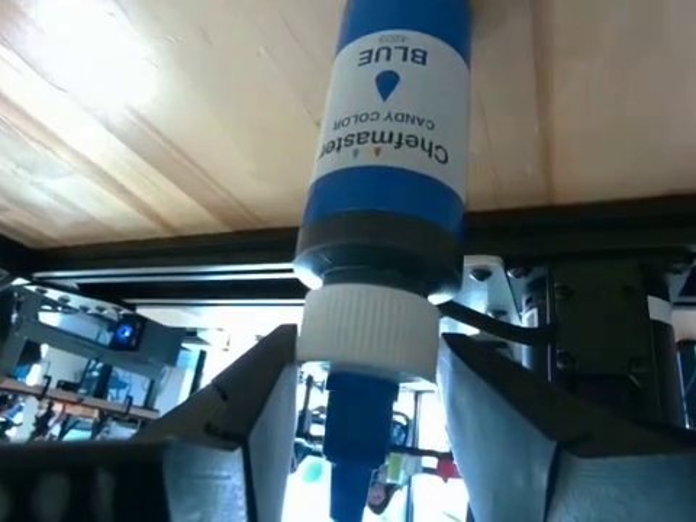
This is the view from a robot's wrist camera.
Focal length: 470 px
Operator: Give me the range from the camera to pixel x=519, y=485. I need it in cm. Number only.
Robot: 6.9
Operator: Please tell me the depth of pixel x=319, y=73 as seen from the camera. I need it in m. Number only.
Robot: 0.149
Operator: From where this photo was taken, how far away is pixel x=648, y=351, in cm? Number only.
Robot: 17.4
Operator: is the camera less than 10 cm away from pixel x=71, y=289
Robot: No.
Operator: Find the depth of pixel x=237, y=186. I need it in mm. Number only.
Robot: 220
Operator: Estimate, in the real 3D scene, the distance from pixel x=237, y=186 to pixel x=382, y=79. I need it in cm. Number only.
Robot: 13.0
